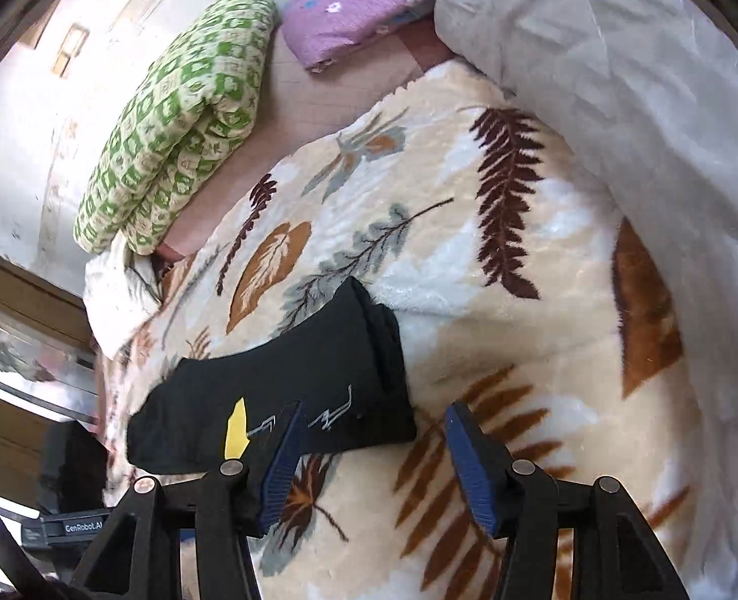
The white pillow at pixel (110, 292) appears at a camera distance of 23in.
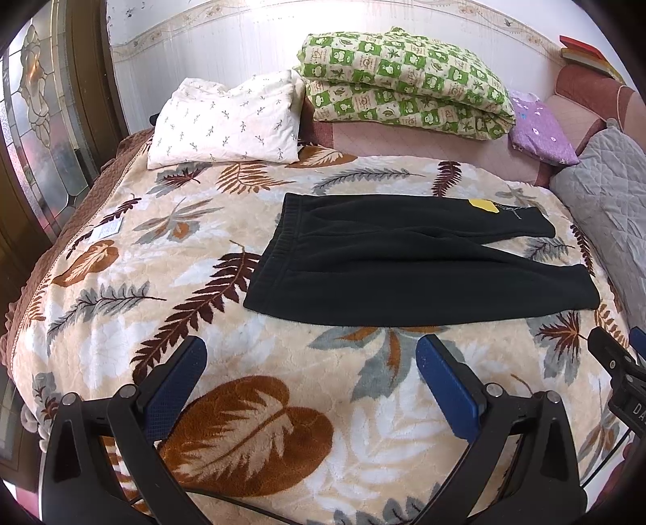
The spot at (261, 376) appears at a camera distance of 8in.
